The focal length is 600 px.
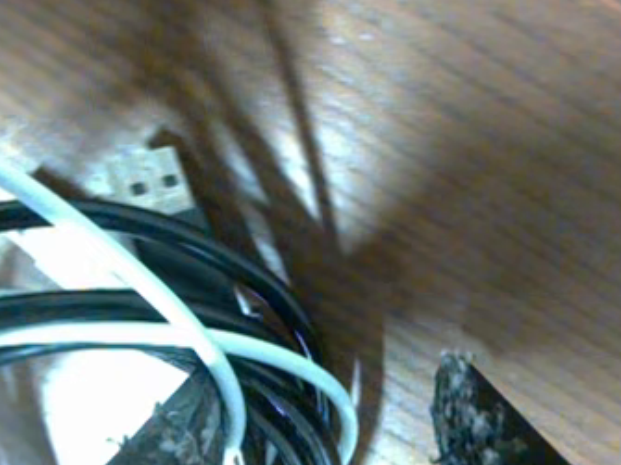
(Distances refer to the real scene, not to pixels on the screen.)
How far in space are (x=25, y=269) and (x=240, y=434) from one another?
53mm

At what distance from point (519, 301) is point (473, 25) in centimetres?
4.8

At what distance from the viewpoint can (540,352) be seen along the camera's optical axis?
0.11 m

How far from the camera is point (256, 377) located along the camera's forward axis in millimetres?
100

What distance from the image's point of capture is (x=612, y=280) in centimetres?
10.2

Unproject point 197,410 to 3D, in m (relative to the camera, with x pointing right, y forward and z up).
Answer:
(-0.015, 0.083, -0.024)

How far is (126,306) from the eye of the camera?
3.69 inches

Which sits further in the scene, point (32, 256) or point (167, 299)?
point (32, 256)

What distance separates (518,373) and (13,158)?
4.02 inches

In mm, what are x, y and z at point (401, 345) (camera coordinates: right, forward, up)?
(17, 111, -21)

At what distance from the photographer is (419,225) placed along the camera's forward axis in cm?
10.5

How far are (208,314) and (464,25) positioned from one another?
2.48 inches

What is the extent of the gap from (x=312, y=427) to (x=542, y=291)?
46 mm

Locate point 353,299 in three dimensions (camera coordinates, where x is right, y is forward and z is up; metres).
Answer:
(0.008, 0.110, -0.012)

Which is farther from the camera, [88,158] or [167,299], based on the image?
[88,158]

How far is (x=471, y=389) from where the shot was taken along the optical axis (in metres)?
0.08

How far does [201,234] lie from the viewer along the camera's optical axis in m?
0.10

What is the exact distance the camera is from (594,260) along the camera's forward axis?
102 mm

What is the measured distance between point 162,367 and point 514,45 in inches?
3.44

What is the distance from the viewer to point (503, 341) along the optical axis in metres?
0.11
